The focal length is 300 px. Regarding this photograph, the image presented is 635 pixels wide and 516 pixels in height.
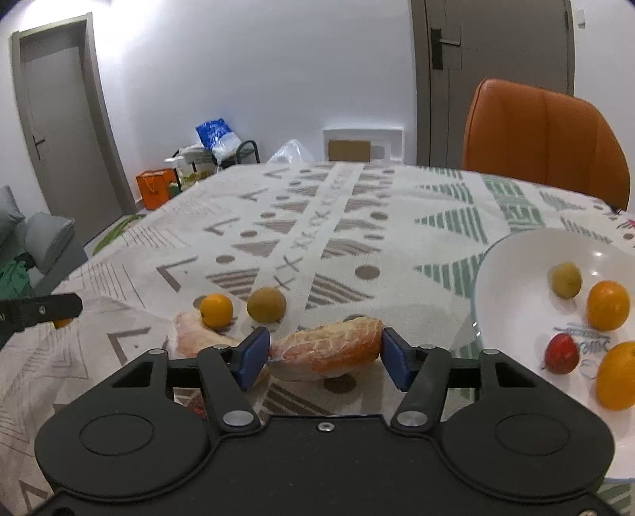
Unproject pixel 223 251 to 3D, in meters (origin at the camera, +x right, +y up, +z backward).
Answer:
(-0.096, 0.010, -0.268)

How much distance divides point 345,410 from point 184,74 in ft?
7.306

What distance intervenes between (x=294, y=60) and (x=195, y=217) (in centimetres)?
147.8

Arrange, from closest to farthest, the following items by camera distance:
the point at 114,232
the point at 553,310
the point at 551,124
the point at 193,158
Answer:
the point at 553,310 < the point at 551,124 < the point at 193,158 < the point at 114,232

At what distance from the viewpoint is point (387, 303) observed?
202 mm

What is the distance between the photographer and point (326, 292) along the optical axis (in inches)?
8.48

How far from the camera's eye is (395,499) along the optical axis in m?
0.035

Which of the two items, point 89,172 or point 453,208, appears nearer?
point 453,208

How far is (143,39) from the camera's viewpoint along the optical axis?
144.1cm

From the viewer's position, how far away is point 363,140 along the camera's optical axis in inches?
59.46

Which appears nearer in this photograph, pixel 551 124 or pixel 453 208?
pixel 453 208

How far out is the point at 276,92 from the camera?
152.1 cm

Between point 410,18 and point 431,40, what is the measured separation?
0.160 m

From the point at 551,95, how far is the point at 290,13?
4.637 feet

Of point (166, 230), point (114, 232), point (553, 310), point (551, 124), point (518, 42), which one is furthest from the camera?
point (114, 232)

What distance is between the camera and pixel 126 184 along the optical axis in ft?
7.059

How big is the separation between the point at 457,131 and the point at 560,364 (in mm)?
1527

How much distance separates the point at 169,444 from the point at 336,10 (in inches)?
68.07

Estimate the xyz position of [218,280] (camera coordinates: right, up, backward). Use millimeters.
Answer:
(-90, -15, -236)

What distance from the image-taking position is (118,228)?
212.2cm

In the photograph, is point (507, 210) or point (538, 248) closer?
point (538, 248)

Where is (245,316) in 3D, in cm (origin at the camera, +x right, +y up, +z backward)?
(-5.9, -3.9, -20.7)

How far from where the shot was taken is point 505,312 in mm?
162
